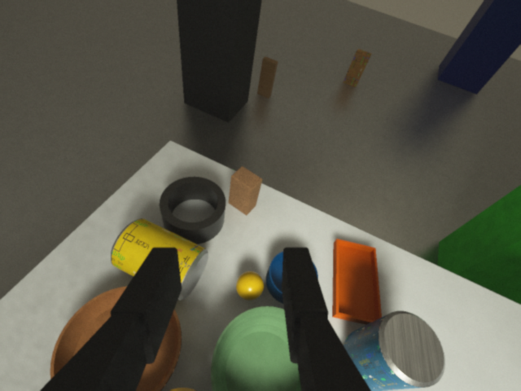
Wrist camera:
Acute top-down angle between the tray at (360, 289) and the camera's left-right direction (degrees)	80
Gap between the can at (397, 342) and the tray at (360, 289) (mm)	8
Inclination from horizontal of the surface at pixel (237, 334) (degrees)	68
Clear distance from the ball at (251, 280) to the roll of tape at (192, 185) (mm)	81
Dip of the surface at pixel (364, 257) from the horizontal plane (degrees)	0
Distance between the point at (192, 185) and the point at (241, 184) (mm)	86
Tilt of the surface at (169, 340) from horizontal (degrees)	0
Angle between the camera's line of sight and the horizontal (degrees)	53
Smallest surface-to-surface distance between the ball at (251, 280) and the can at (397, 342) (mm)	133
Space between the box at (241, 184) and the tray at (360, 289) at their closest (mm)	151
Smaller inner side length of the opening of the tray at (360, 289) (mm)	62
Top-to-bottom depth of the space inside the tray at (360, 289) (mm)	13
